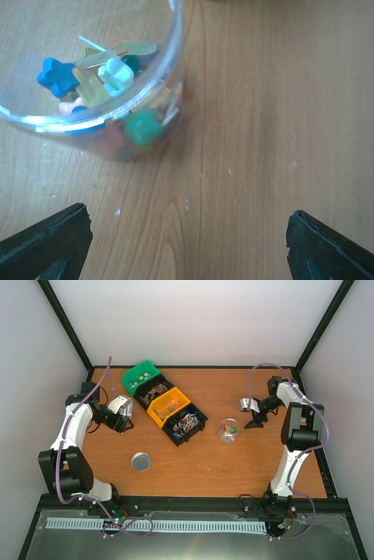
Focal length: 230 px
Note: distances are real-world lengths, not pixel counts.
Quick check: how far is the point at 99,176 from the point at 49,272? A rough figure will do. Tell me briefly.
87 millimeters
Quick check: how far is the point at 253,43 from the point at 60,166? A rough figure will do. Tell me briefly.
176 millimeters
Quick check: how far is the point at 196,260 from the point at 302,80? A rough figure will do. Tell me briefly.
156 millimeters
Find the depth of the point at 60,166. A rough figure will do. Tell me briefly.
That's 162 millimeters.
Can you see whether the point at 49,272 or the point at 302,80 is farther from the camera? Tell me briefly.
The point at 302,80 is further away.
